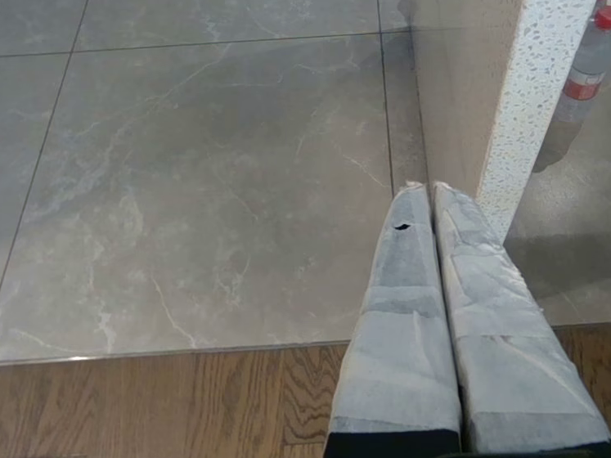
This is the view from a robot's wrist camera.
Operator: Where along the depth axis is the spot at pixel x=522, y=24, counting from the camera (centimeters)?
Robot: 28.0 cm
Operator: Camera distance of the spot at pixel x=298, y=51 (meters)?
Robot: 1.069 m
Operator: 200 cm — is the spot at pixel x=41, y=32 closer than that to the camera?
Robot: Yes
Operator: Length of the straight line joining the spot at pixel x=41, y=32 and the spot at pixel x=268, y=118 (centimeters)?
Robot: 56.4 cm
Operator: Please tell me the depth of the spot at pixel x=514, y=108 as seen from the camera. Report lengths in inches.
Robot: 13.4 in
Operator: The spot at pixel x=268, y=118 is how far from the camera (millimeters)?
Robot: 995 mm
